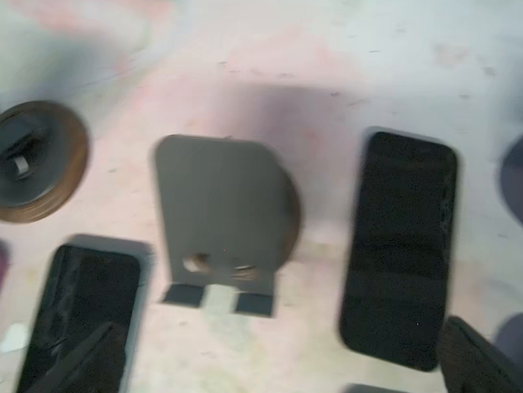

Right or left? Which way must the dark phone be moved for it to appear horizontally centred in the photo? left
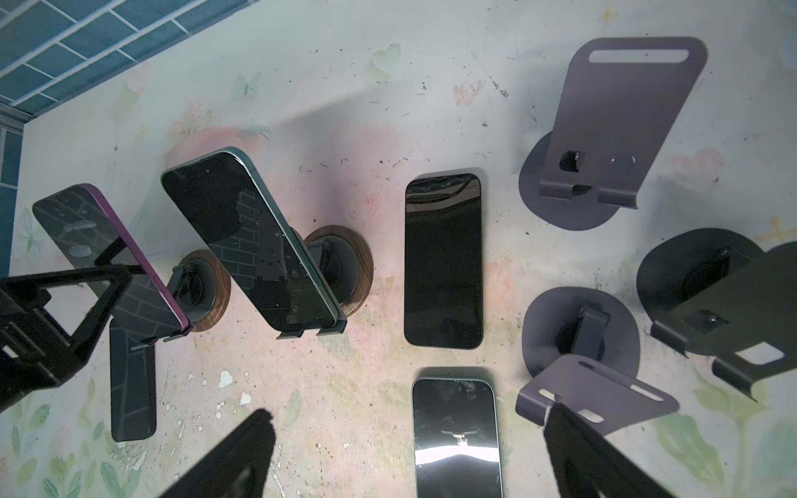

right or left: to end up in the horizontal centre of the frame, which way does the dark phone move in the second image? right
